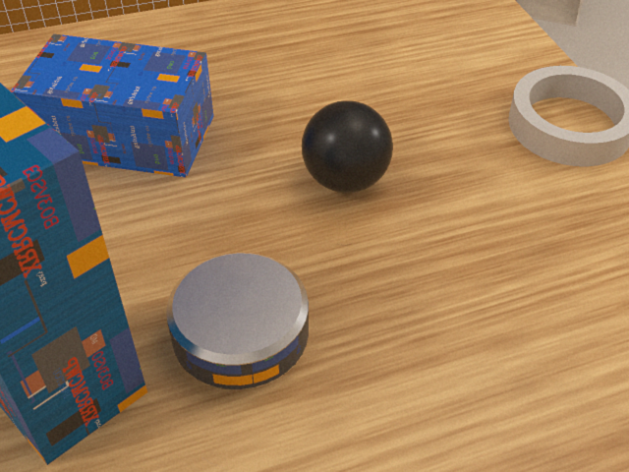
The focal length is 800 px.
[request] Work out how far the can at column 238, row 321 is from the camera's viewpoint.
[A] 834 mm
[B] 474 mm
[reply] B
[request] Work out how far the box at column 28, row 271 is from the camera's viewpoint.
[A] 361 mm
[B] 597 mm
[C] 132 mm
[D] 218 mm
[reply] A
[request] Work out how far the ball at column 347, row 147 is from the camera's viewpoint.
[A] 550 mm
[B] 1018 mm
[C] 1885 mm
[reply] A
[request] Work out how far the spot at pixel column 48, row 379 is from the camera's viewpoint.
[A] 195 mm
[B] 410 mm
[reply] B
